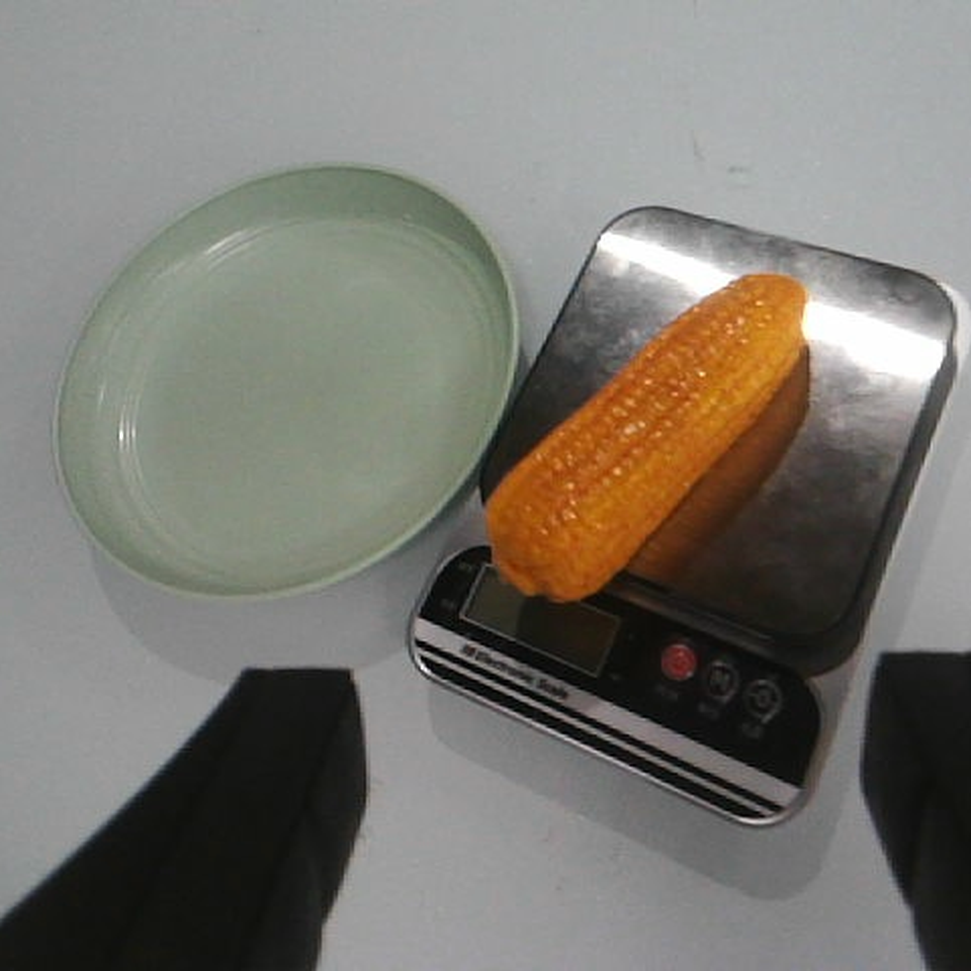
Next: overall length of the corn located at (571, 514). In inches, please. 5
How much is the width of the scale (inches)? 6
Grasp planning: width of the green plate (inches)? 8
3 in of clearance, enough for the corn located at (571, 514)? Yes.
